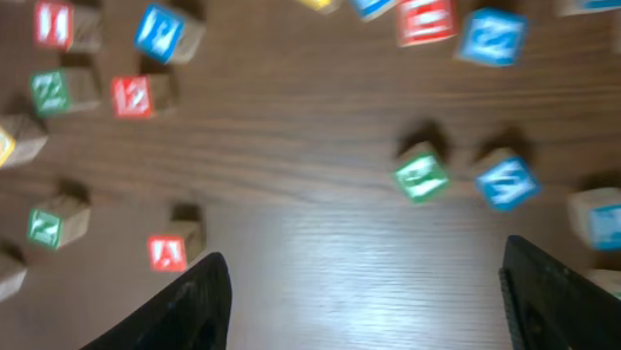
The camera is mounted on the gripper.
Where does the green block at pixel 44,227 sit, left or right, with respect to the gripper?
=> left
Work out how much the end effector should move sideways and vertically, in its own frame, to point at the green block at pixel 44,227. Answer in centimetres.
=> 26.0 to the left, 13.1 down
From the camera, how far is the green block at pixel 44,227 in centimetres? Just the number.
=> 31.7
